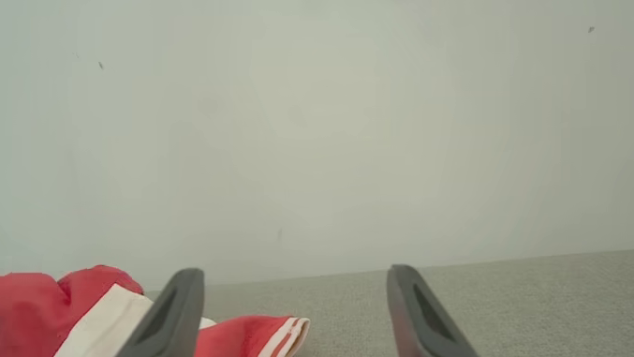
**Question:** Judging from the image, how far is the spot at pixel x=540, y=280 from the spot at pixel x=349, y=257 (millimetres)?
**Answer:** Estimated: 271 mm.

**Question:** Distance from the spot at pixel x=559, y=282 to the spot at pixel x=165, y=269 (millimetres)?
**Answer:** It's about 511 mm.

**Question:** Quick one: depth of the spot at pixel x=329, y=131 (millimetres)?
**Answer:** About 595 mm from the camera.

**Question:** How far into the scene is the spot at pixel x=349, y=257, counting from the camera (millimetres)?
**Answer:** The depth is 627 mm.

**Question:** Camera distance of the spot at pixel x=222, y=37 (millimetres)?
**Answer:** 585 mm, roughly.

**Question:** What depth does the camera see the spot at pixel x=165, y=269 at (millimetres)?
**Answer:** The spot at pixel x=165, y=269 sits about 658 mm away.

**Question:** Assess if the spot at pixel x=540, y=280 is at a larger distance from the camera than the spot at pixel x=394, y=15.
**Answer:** No

